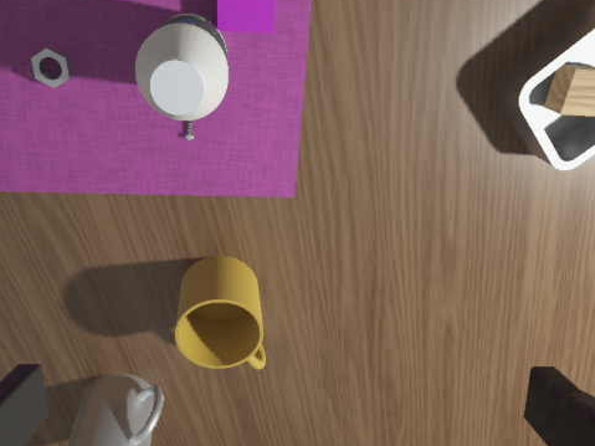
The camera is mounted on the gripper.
Question: Measure the bolt near (189, 131) to the bottle near (180, 73), straight line. Measure in cm.
Answer: 15.1 cm

Question: What is the depth value of the bolt near (189, 131), in cm?
Answer: 42.5 cm

Question: Can you estimate how far the block near (246, 6) is from the nut near (42, 71), in cm?
Answer: 16.8 cm

Question: Please compute the straight-line distance between the surface at (168, 163) and the mug near (220, 322). Measure in cm.
Answer: 18.0 cm

Question: Identify whichever of the bottle near (180, 73) and the nut near (42, 71) lies farther from the camera.
Answer: the nut

Question: Estimate how far from the lens the block near (246, 6) is. Measure in cm.
Answer: 37.5 cm

Question: How much farther from the viewer is the surface at (409, 373) than the mug near (220, 322), in cm?
Answer: 8.2 cm

